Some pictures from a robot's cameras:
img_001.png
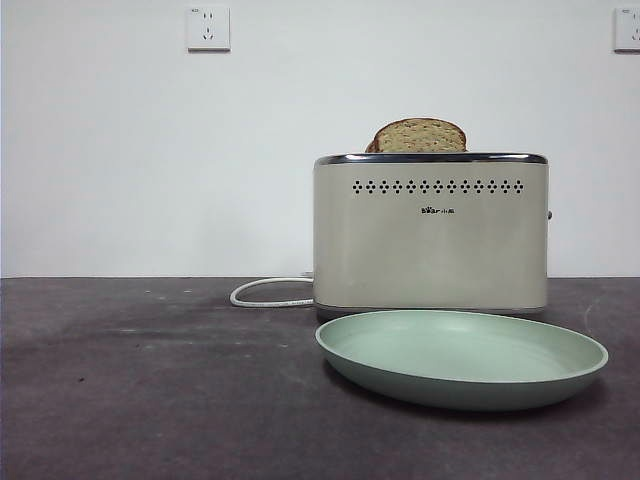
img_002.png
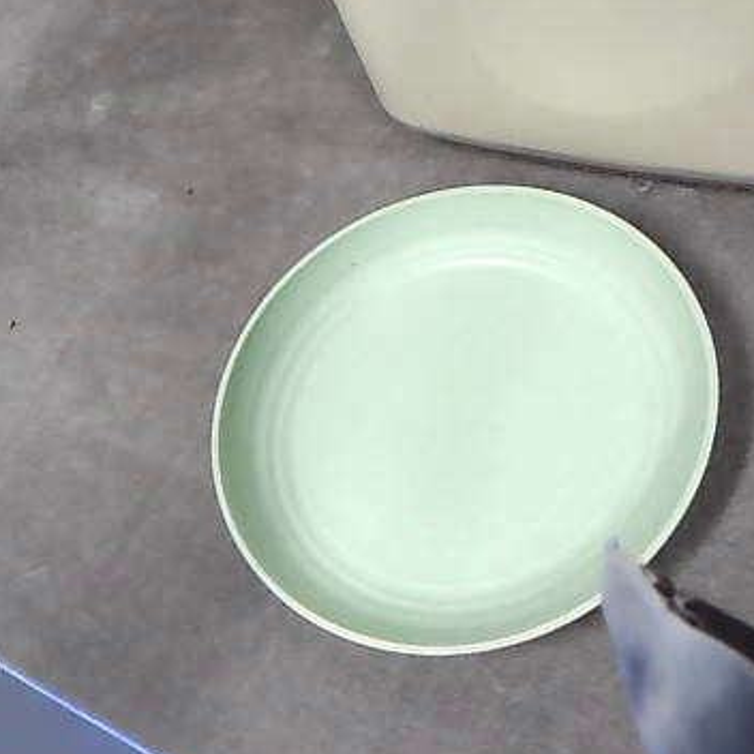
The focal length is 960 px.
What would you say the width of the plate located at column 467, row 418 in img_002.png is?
~194 millimeters
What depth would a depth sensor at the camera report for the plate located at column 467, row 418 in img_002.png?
~387 millimeters
